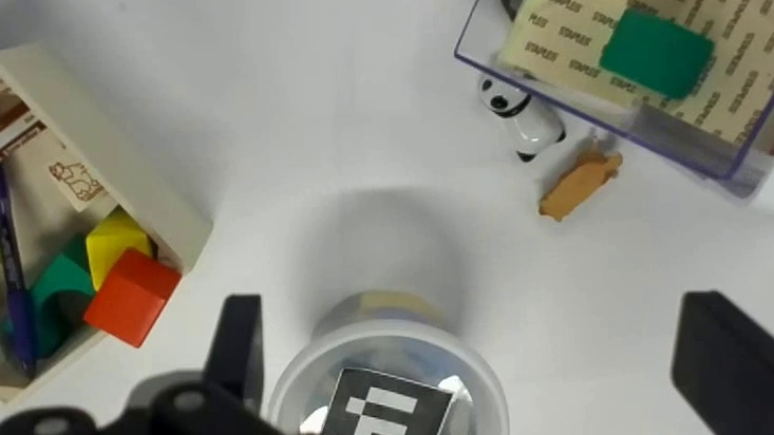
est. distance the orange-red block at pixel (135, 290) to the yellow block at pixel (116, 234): 3.7 centimetres
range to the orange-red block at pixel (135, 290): 35.2 centimetres
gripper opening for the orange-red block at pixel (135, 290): 2.9 centimetres
